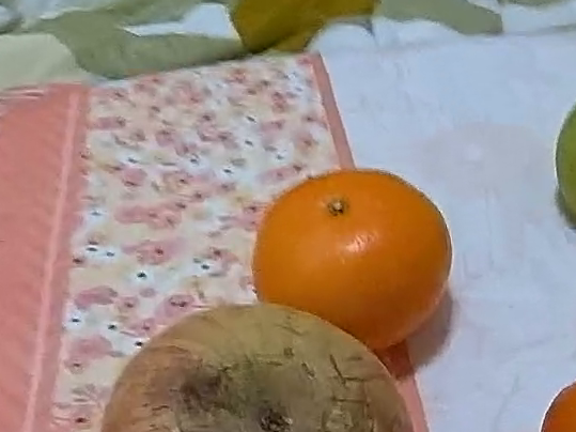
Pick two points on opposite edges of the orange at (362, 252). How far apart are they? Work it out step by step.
Real size ~ 5.6 cm
Edges: (266, 211), (444, 288)
Size in the image = sqrt((444 - 266)**2 + (288 - 211)**2) = 194 px
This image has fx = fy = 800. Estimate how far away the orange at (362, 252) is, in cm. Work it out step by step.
Depth = focal length * real size / size in the image = 800 * 5.6 / 194 = 23.1 cm
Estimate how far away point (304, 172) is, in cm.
30.4
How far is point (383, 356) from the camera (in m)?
0.237
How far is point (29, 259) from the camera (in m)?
0.288
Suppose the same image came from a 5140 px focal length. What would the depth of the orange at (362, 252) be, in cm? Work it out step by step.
Depth = focal length * real size / size in the image = 5140 * 5.6 / 194 = 148.4 cm
